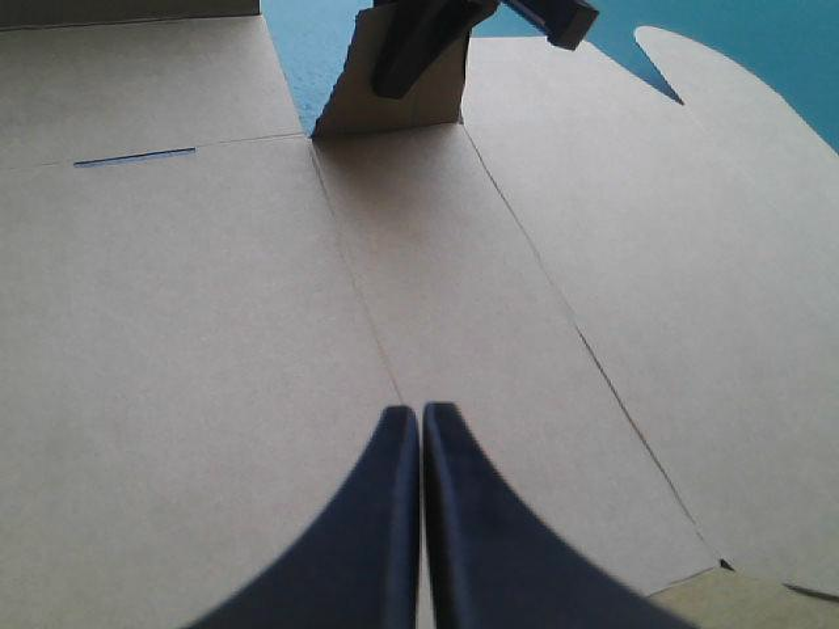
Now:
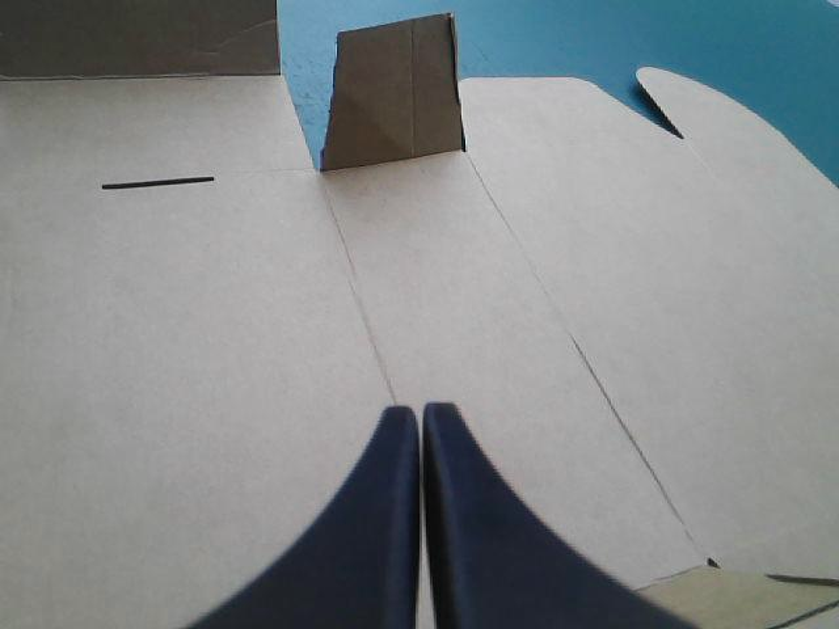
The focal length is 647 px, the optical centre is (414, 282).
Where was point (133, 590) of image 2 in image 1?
[143, 619]
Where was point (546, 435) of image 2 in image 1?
[556, 434]
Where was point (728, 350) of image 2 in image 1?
[733, 336]
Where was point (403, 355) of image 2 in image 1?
[408, 353]
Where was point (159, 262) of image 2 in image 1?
[145, 256]
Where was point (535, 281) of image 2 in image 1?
[540, 266]
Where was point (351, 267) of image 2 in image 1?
[350, 257]
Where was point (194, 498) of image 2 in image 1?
[200, 517]
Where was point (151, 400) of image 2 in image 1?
[147, 411]
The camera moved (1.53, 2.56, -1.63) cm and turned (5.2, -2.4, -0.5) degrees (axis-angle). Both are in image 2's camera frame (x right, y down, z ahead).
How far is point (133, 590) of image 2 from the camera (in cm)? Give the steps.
Match in image 1: (143, 619)
Lens distortion: small
With the camera's turn undone = (143, 619) rotated by (-5.2, 2.4, 0.5) degrees = (158, 688)
Disparity in y = 688 − 590 = 98 px
Pixels from centre = 688 − 282 = 406 px
Depth = (focal length × move down − pixels from centre × move ahead) / disparity = (647 × 2.56 − 406 × (-1.63)) / 98 = (1656.32 − (-661.78)) / 98 = 2318.1 / 98 = 23.7 cm
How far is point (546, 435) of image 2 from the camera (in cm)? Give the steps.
Match in image 1: (556, 434)
Lens distortion: small
With the camera's turn undone = (556, 434) rotated by (-5.2, 2.4, 0.5) degrees = (587, 501)
Disparity in y = 501 − 435 = 66 px
Pixels from centre = 501 − 282 = 219 px
Depth = (focal length × move down − pixels from centre × move ahead) / disparity = (647 × 2.56 − 219 × (-1.63)) / 66 = (1656.32 − (-356.97)) / 66 = 2013.29 / 66 = 30.5 cm
